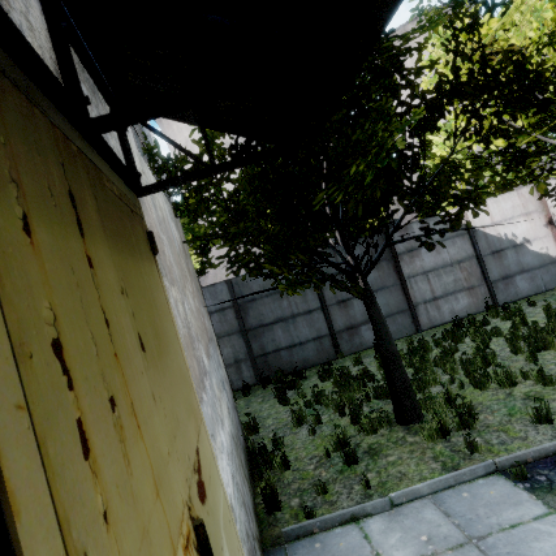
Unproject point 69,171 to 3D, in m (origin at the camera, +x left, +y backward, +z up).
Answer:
(0.88, -1.64, 0.45)

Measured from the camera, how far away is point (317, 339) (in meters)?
14.7

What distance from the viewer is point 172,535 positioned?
64.5 inches

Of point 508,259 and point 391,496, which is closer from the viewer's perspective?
point 391,496

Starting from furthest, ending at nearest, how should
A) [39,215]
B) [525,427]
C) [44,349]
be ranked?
[525,427] → [39,215] → [44,349]

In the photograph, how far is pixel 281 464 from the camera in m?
7.74

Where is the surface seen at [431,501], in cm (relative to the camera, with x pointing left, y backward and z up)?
(-194, -583, -289)

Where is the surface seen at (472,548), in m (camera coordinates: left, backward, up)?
(-2.02, -4.87, -2.87)

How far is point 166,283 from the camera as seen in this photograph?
153 inches

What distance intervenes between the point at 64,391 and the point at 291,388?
39.0 ft

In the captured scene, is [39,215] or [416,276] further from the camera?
[416,276]

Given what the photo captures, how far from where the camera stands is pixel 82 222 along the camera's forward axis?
1620mm

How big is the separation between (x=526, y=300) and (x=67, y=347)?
669 inches

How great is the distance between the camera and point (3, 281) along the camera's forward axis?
0.88m

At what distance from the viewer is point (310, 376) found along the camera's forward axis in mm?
13545

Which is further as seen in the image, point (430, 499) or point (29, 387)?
point (430, 499)

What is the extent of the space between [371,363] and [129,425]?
480 inches

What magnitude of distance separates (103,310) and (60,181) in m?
0.52

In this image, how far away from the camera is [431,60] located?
6.42m

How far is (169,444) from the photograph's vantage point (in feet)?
6.66

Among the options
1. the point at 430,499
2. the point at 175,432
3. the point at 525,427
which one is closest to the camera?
the point at 175,432

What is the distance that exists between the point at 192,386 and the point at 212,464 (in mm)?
603

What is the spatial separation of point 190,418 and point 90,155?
5.99ft
